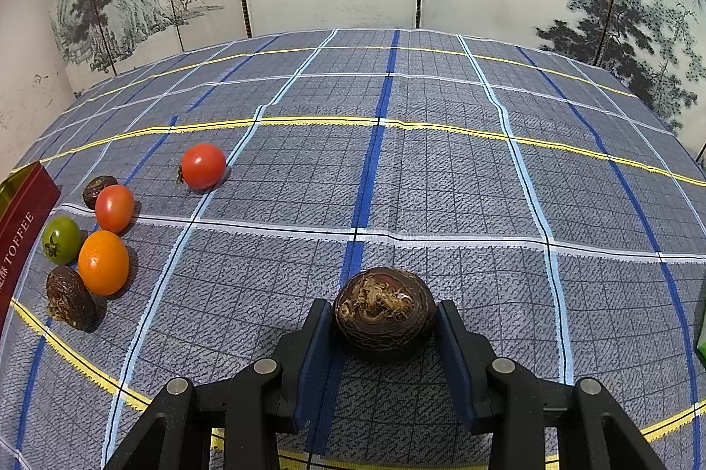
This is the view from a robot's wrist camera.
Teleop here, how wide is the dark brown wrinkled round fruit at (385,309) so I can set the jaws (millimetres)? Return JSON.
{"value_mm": 36}
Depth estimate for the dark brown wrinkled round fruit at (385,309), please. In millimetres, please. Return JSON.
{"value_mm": 101}
